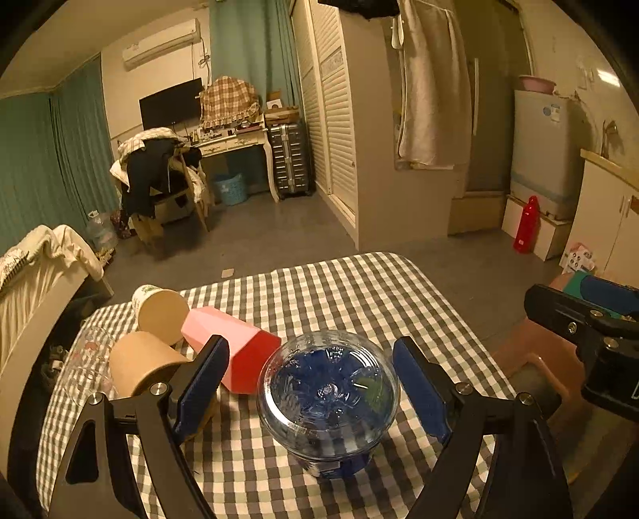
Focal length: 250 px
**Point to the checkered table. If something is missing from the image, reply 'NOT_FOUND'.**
column 352, row 292

